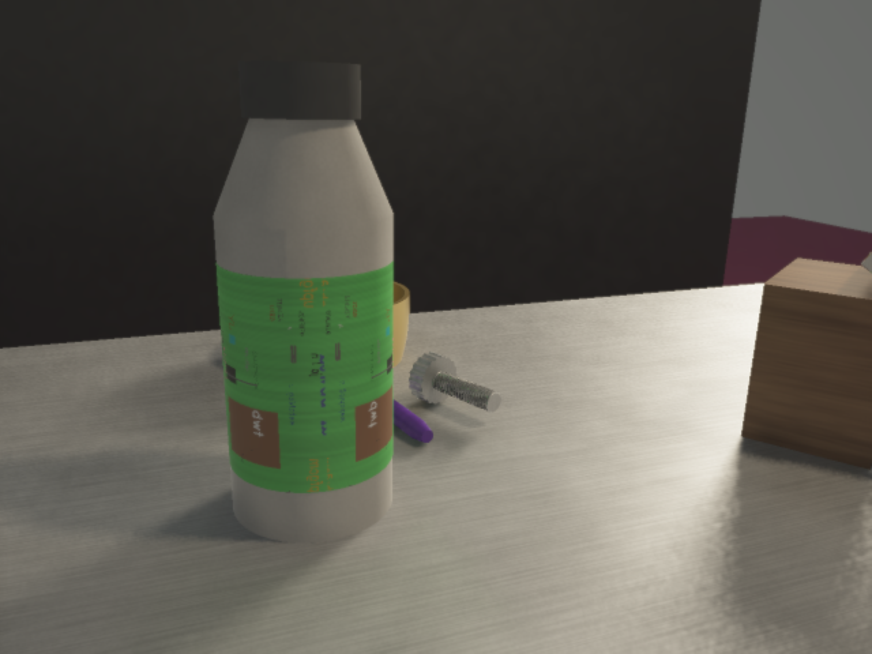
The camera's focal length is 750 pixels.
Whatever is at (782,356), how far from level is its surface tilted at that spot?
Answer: roughly 90°
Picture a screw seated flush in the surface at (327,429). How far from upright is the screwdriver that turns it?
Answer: roughly 90°
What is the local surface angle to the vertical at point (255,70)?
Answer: roughly 0°
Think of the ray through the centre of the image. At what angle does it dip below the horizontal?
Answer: roughly 17°
